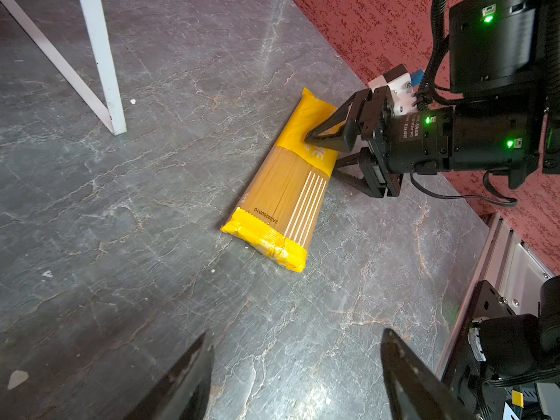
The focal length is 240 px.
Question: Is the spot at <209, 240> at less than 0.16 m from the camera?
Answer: Nope

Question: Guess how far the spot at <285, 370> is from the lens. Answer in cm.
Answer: 21 cm

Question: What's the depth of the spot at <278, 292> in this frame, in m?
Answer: 0.23 m

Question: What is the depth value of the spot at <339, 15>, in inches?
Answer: 22 in

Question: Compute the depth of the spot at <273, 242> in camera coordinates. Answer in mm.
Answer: 229 mm

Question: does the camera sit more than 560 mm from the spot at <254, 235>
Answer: Nope

